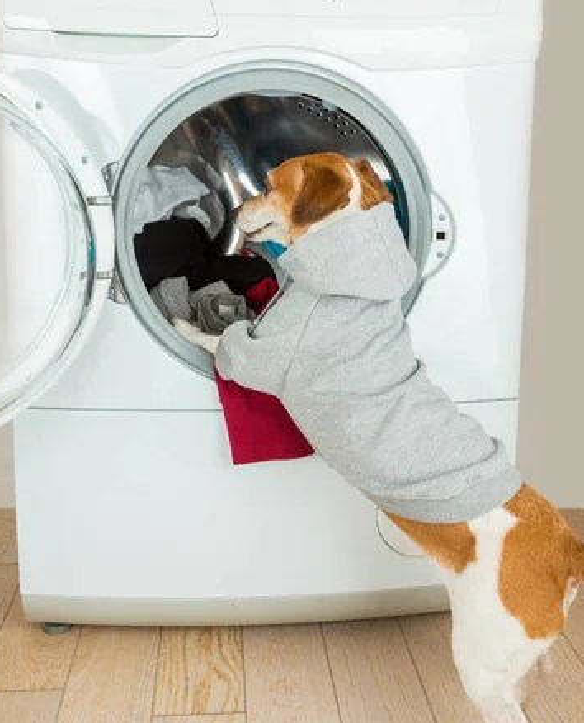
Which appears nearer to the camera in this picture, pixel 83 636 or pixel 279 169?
pixel 279 169

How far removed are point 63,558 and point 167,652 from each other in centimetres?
22

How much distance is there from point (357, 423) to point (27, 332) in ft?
1.60

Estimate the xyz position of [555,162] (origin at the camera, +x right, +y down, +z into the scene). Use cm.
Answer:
(54, -41, 228)

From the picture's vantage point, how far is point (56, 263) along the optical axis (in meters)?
1.54

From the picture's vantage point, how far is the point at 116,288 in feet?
5.22

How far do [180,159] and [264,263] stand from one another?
22 cm

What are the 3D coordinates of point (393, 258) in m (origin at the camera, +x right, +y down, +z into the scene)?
(0.13, -0.13, 1.44)

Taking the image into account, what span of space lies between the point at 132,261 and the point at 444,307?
470 mm

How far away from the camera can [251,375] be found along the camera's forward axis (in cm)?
147

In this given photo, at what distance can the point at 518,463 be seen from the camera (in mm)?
2439

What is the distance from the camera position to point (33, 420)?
5.44ft

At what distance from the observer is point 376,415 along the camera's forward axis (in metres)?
1.41

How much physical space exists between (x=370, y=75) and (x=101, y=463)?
70cm

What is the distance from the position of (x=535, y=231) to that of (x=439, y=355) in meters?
0.74

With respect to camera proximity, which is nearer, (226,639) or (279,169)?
(279,169)

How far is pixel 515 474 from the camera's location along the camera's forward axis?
4.65 ft

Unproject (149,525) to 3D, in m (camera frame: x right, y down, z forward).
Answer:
(-0.22, 0.25, 1.70)

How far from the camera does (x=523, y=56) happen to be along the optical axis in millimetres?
1608

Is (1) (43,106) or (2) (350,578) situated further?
(2) (350,578)

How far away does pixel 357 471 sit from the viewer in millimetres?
1452
